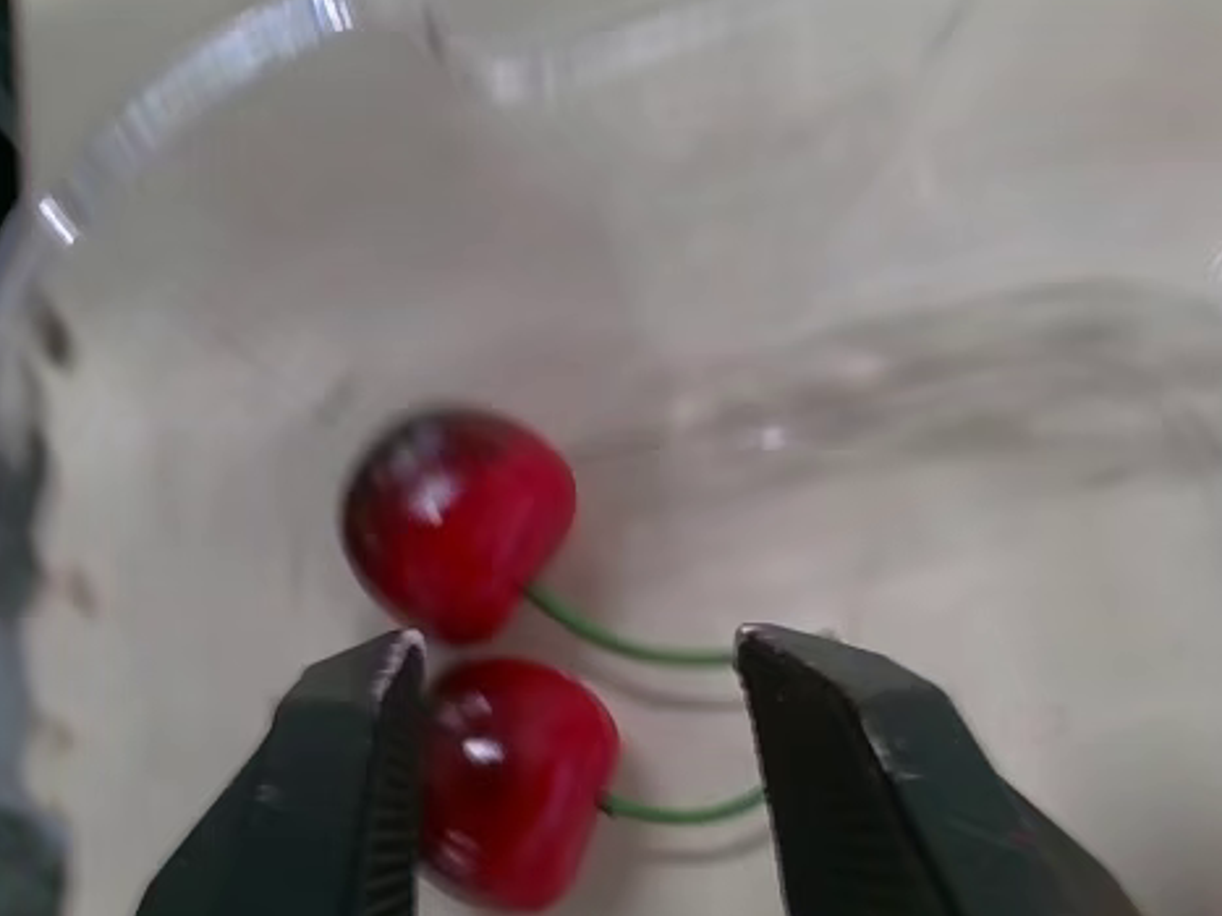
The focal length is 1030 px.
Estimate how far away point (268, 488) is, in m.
0.169
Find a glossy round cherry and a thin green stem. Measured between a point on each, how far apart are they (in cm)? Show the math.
Glossy round cherry: at (524, 744), depth ~ 12.7 cm
Thin green stem: at (668, 655), depth ~ 14.4 cm
Difference in the image plane ~ 2.3 cm
Depth difference = 14.4 - 12.7 = 1.7 cm
Straight-line distance = sqrt(difference in the image plane**2 + depth difference**2) = sqrt(2.3**2 + 1.7**2) = 2.9 cm
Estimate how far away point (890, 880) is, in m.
0.065
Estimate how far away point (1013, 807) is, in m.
0.066
